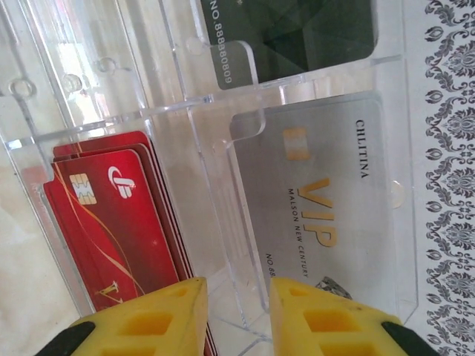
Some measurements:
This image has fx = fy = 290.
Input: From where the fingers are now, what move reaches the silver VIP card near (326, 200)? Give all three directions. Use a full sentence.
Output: You'd move 29 millimetres to the right, 24 millimetres up and 16 millimetres forward.
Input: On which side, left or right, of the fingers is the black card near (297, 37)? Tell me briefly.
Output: right
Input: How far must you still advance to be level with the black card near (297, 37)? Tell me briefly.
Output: I'd say 26 millimetres.
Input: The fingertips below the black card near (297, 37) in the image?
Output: Yes.
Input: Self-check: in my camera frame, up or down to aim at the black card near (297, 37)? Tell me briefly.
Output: Direction: up.
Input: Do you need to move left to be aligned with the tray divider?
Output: yes
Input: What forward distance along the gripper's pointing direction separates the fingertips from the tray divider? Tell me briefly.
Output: 73 millimetres forward.
